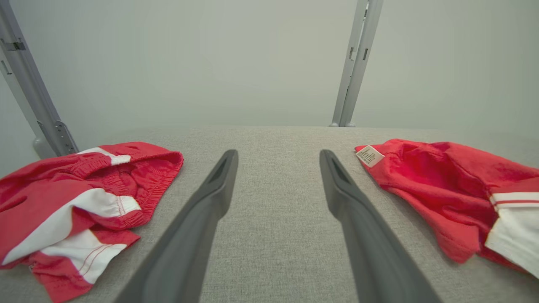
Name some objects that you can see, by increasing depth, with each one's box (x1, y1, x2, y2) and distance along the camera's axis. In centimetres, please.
1. red and white garment: [0, 142, 183, 302]; 16.0 cm
2. red and white garment: [355, 139, 539, 278]; 20.4 cm

